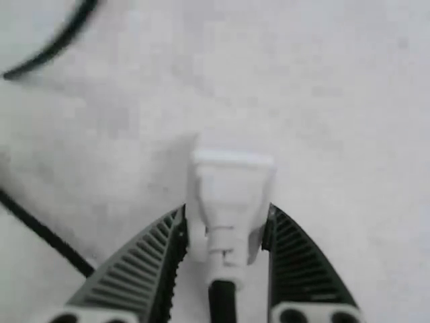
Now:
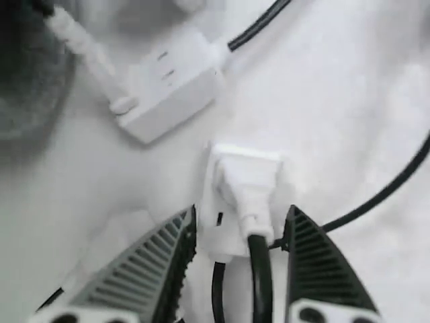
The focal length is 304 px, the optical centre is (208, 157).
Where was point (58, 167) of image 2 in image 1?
out of view
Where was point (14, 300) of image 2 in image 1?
out of view
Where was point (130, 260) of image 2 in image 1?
on the gripper
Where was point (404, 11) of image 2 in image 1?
out of view
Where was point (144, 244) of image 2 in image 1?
on the gripper
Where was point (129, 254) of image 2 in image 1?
on the gripper
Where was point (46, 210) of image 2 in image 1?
out of view
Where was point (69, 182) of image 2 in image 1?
out of view
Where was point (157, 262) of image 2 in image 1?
on the gripper
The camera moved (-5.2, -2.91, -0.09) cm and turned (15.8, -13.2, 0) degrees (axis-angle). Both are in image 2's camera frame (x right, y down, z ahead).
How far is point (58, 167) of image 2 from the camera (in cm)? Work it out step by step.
Same point in image 1: out of view, so can't triangulate
Estimated depth ≈ 16.7 cm
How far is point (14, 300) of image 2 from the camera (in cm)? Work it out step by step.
Same point in image 1: out of view, so can't triangulate
Estimated depth ≈ 18.9 cm
